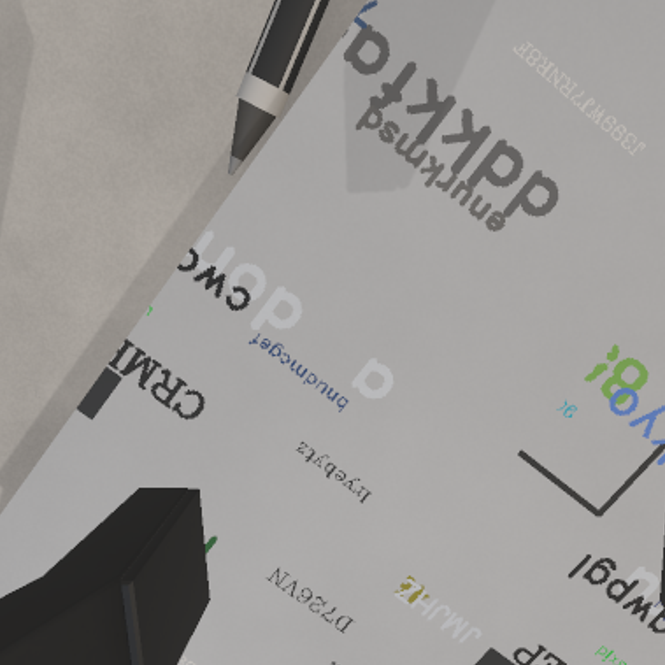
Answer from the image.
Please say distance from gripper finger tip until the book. approx. 4.8 centimeters
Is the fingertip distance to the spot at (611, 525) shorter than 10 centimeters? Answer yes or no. yes
